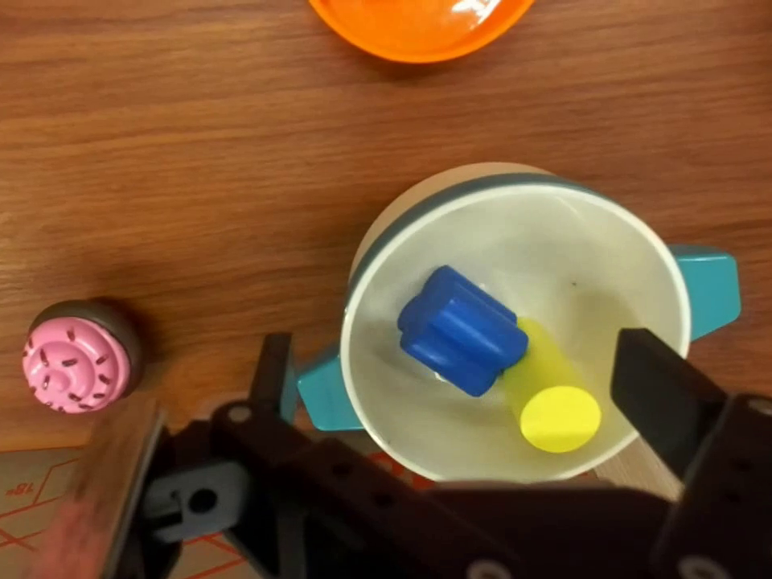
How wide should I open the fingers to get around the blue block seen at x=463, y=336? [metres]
About 0.05 m.
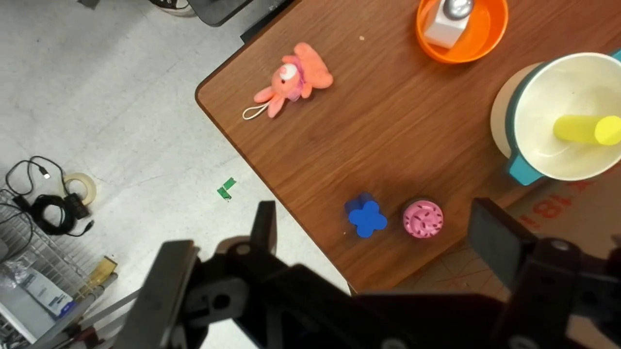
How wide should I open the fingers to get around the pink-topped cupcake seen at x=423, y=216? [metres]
About 0.04 m.
